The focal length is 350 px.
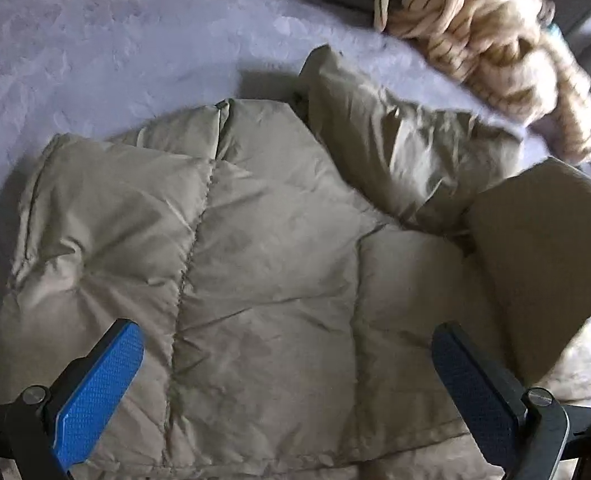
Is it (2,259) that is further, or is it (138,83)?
(138,83)

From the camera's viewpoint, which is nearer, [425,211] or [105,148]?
[105,148]

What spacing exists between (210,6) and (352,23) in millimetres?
215

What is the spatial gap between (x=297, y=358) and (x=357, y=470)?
3.09 inches

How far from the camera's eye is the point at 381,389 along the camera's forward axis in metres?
0.172

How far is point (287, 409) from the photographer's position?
0.509 feet

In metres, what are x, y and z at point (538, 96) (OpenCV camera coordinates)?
(0.403, -0.229, 0.427)

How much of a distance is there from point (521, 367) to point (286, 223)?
0.624ft

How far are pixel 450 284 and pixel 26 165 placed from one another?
11.65 inches

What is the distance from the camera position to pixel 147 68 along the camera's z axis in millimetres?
236

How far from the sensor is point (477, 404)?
7.7 cm

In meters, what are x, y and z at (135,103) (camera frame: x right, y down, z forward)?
(-0.117, -0.099, 0.220)

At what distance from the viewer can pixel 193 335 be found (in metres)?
0.151

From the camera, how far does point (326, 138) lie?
239 millimetres

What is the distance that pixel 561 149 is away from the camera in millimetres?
507

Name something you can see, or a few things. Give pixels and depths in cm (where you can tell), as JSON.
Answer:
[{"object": "raised sleeve", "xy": [544, 255]}, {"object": "beige quilted puffer jacket", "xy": [260, 276], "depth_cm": 17.2}]

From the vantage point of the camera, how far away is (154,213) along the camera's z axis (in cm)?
15.9

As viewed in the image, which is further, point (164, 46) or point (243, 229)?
point (164, 46)
